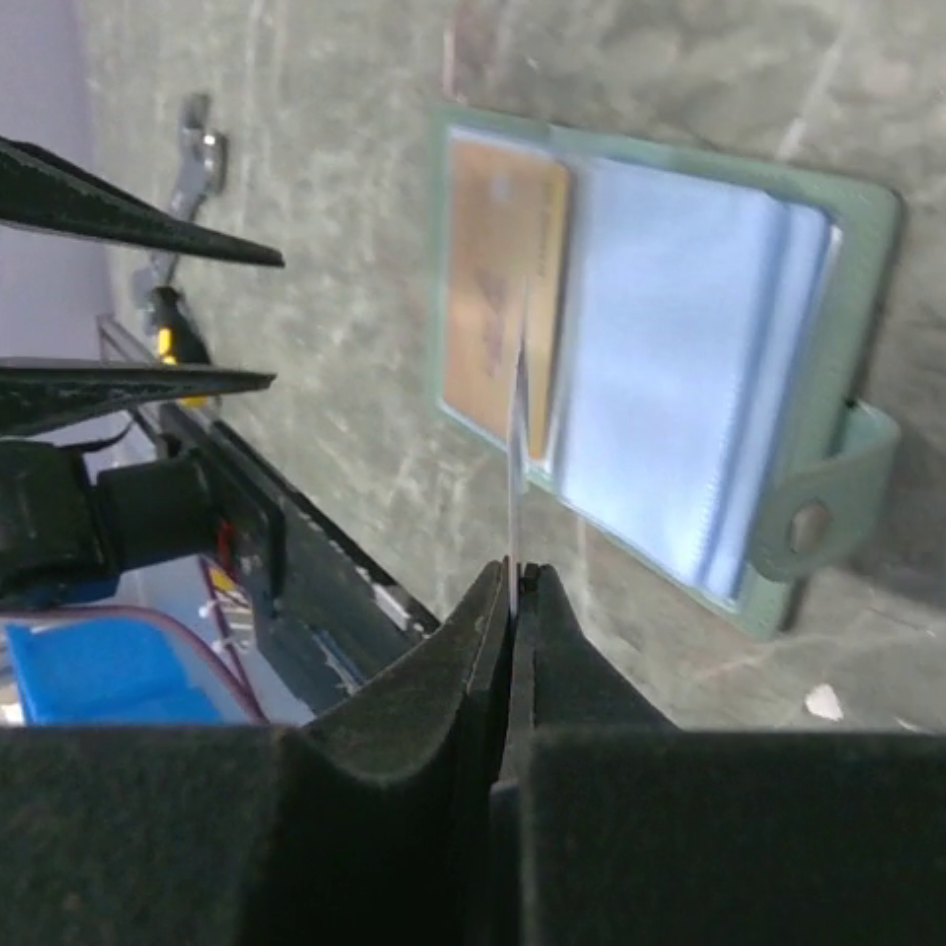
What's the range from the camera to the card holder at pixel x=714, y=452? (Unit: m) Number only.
0.198
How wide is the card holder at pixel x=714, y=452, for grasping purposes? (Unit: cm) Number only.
9.9
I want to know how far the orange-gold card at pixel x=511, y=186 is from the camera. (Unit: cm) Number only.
24.6
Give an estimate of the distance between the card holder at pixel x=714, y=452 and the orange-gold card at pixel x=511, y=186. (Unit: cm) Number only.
10.4
